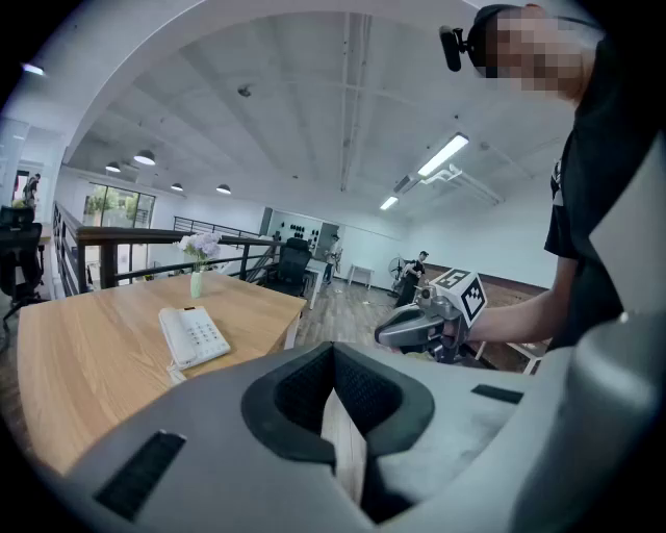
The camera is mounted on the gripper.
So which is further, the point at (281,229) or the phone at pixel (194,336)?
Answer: The point at (281,229) is more distant.
